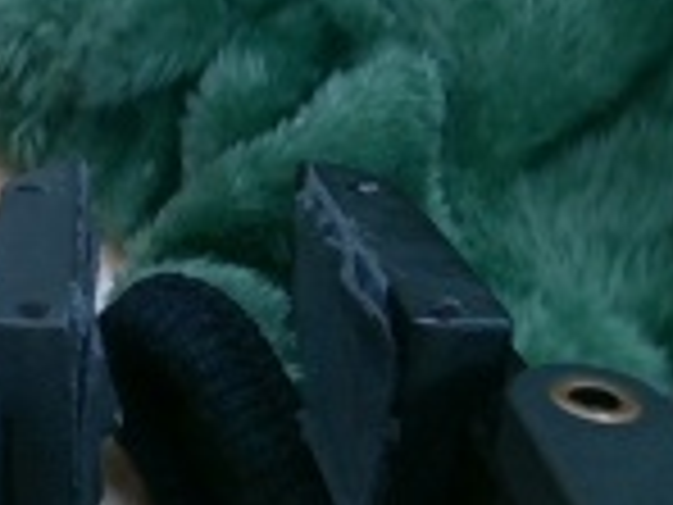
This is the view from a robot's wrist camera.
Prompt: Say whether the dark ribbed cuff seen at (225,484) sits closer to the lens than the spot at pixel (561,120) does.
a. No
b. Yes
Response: b

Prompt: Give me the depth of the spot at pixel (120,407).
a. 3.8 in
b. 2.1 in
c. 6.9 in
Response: a

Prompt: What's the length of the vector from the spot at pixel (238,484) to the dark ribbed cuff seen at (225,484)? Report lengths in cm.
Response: 0.2 cm.

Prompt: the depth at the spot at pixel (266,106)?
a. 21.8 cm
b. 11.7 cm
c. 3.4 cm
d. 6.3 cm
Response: b

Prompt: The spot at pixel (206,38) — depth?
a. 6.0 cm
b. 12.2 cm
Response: b

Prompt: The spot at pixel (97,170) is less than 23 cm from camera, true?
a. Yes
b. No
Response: a

